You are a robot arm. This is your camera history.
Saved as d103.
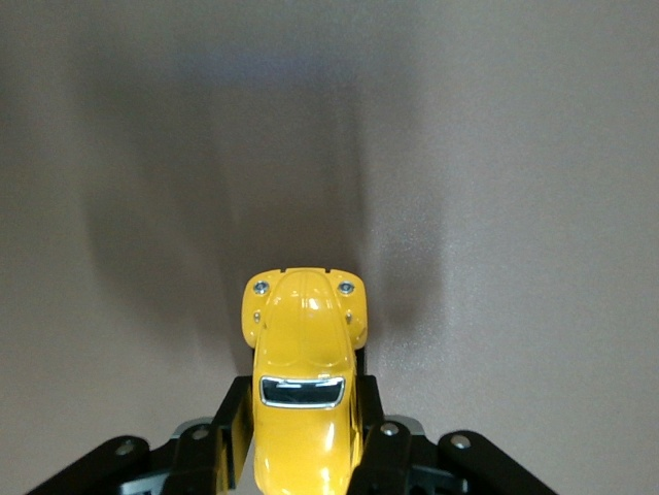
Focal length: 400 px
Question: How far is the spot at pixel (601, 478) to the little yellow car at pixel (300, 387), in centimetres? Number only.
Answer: 14.8

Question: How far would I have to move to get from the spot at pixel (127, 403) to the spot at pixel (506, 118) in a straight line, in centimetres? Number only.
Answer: 19.6

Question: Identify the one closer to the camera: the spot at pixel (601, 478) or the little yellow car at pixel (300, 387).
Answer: little yellow car at pixel (300, 387)

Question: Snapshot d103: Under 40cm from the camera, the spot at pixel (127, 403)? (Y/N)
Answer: Y

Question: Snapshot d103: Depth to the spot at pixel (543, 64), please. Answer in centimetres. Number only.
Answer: 14.0

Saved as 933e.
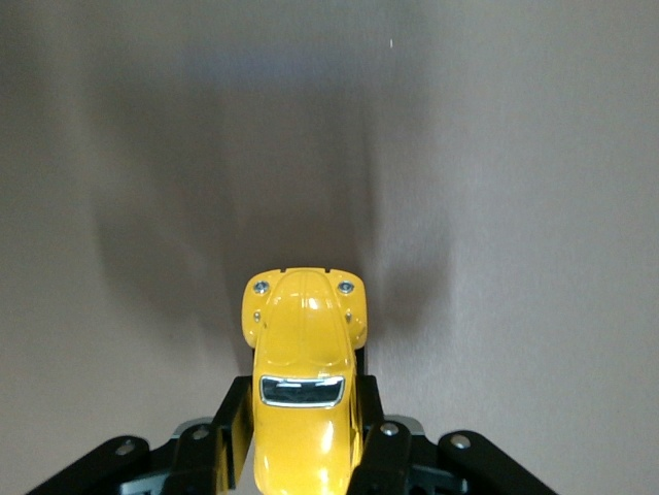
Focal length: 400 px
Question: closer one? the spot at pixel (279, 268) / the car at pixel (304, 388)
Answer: car at pixel (304, 388)

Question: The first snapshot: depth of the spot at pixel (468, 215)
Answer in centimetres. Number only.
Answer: 15.3

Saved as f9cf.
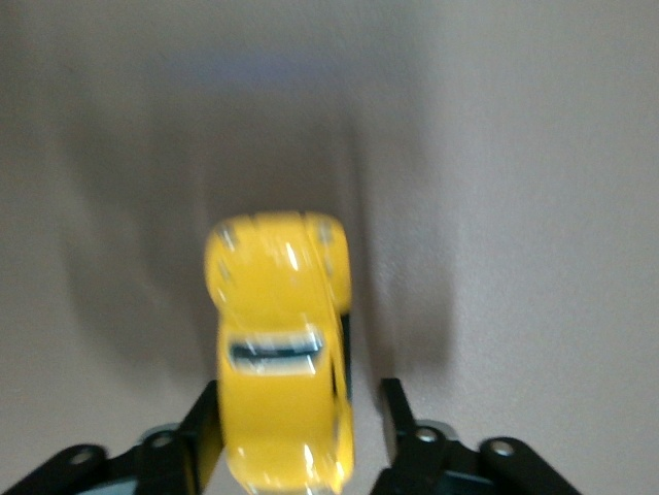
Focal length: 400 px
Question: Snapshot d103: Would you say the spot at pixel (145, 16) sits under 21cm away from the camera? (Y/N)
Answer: Y

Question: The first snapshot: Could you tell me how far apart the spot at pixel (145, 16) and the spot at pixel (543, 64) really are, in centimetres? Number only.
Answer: 14.3

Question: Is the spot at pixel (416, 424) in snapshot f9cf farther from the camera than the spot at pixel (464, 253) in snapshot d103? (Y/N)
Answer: N

